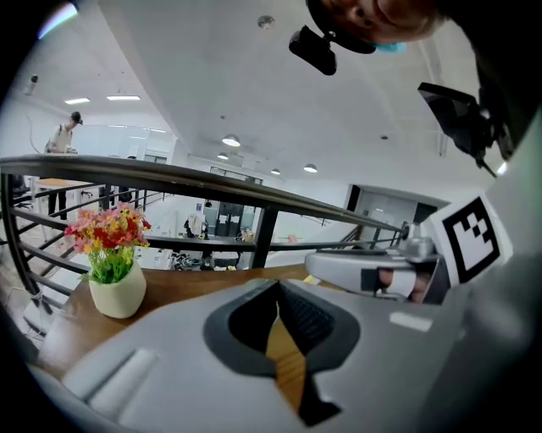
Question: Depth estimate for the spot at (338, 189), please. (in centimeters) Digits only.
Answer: 496.6

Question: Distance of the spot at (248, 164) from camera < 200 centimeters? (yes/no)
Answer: no

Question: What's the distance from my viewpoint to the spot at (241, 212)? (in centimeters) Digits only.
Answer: 758.8

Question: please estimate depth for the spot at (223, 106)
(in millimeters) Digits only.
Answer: 2896

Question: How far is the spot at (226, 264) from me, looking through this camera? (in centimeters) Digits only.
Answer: 432.7

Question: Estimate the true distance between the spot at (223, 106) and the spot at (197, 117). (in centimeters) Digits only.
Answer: 116.3

